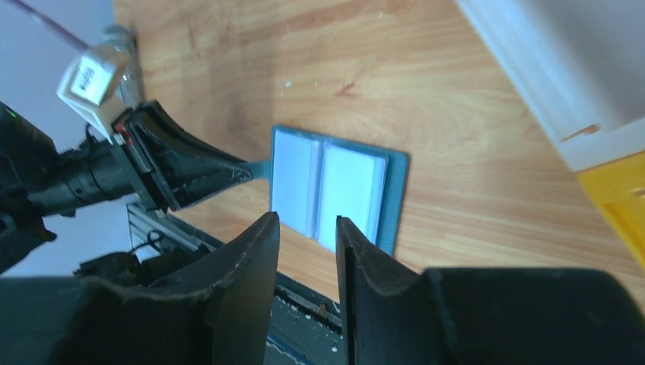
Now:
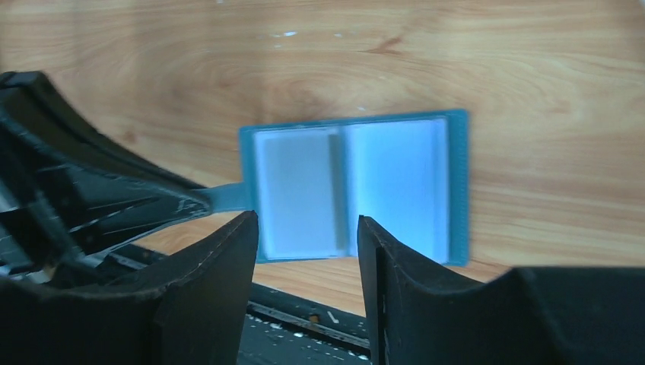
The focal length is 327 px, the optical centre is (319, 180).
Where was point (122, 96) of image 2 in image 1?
[203, 131]
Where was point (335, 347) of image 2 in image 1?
[331, 330]
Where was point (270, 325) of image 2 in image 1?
[291, 307]
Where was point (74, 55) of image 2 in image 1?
[181, 105]
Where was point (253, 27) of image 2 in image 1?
[268, 81]
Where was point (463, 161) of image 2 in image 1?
[399, 182]
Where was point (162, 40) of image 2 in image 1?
[221, 93]
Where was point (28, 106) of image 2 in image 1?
moved
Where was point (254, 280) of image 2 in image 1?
[278, 271]
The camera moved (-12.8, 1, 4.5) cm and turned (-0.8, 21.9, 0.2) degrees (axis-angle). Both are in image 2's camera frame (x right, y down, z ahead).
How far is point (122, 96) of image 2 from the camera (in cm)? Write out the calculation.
In image 1: (203, 131)
Lens distortion: small
Without the rotation = (203, 131) rotated by (0.8, -21.9, -0.2) degrees = (30, 114)
Disparity in x = 30 - 122 = -92 px
Pixels from centre = 30 - 319 = -289 px
Depth = (focal length * move right - pixels from centre * move ahead) / disparity = (327 * (-12.8) - (-289) * 4.5) / (-92) = (-4185.6 - (-1300.5)) / (-92) = -2885.1 / (-92) = 31.4 cm
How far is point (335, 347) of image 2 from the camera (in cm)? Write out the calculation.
In image 1: (331, 330)
Lens distortion: small
Without the rotation = (331, 330) rotated by (0.8, -21.9, -0.2) degrees = (202, 334)
Disparity in x = 202 - 335 = -133 px
Pixels from centre = 202 - 319 = -117 px
Depth = (focal length * move right - pixels from centre * move ahead) / disparity = (327 * (-12.8) - (-117) * 4.5) / (-133) = (-4185.6 - (-526.5)) / (-133) = -3659.1 / (-133) = 27.5 cm
